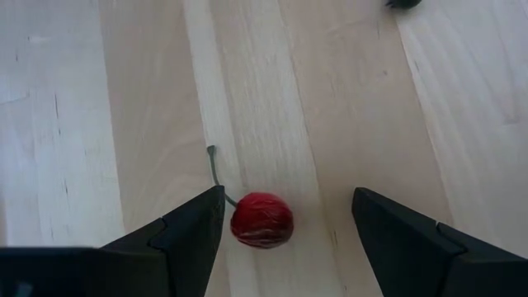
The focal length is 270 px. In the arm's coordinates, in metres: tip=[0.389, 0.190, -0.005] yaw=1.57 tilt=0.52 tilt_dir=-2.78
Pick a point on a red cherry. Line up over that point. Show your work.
Red cherry: pixel (261, 219)
Spot straight below the gripper: (291, 197)
Offset right in the picture: about -0.010 m
Offset up in the picture: about -0.007 m
Picture right, in the arm's axes = (cos(yaw), sin(yaw)) = (cos(1.57), sin(1.57)) = (0.001, 1.000)
Picture up, in the arm's axes = (-sin(yaw), cos(yaw)) = (-1.000, 0.001)
Move = offset right * picture right + offset up * picture up = -0.010 * (0.001, 1.000) + (-0.007) * (-1.000, 0.001) = (0.007, -0.010) m
Target = tip + move = (0.389, 0.190) + (0.007, -0.010) = (0.396, 0.180) m
Length of the move = sqrt(0.007^2 + (-0.010)^2) = 0.012 m
Lined up before moving (within 0.02 m)? 0.012 < 0.02, so yes
